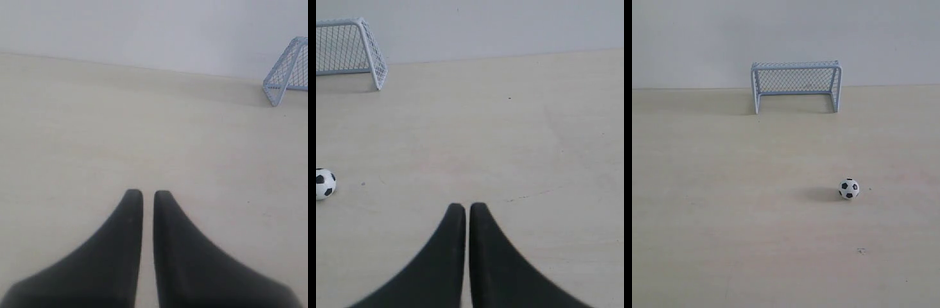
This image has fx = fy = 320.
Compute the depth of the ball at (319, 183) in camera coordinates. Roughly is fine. approx. 35 centimetres
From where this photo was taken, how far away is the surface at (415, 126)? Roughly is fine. approx. 48 centimetres
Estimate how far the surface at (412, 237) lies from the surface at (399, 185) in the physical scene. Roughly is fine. approx. 8 centimetres
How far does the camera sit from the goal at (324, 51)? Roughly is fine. approx. 63 centimetres
